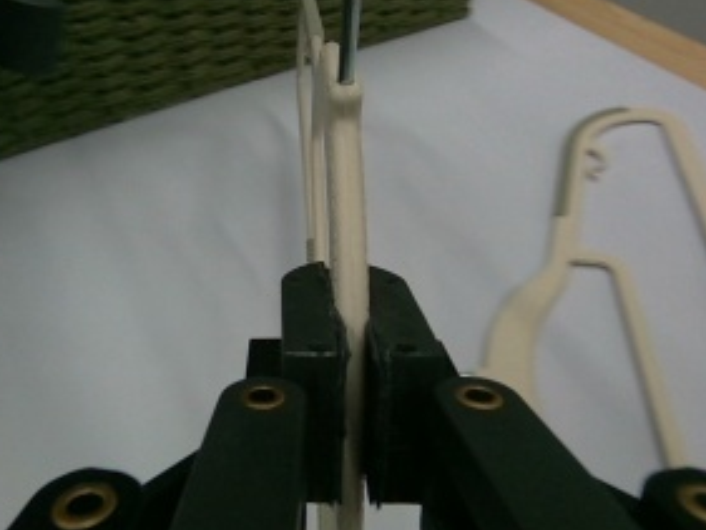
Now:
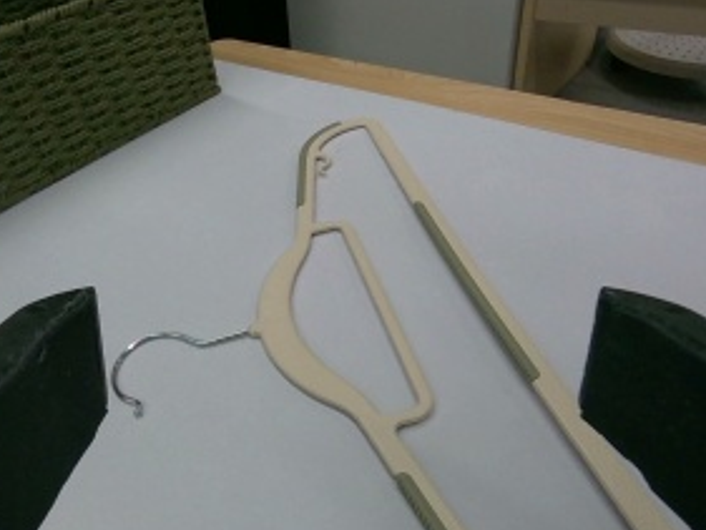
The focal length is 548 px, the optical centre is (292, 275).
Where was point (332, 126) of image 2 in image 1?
[616, 111]
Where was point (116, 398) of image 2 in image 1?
hidden
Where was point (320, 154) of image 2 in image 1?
[593, 147]
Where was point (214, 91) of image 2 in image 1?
[462, 14]
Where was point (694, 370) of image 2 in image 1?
on the gripper
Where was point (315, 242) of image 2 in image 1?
[573, 275]
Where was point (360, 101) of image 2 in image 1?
[654, 82]
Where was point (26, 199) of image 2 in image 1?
[220, 92]
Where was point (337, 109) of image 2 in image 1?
[621, 84]
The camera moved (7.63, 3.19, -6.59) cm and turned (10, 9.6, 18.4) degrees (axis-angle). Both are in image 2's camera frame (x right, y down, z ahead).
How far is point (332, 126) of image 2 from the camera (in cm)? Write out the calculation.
Same point in image 1: (616, 111)
Lens distortion: small
Without the rotation = (616, 111) rotated by (-10, -9.6, -18.4) degrees = (447, 149)
Disparity in x = 447 − 332 = 115 px
Pixels from centre = 447 − 292 = 155 px
Depth = (focal length × move right − pixels from centre × move ahead) / disparity = (548 × 7.63 − 155 × (-6.59)) / 115 = (4181.24 − (-1021.45)) / 115 = 5202.69 / 115 = 45.2 cm
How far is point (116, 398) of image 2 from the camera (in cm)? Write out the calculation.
Same point in image 1: hidden, so can't triangulate
Depth ≈ 27.6 cm
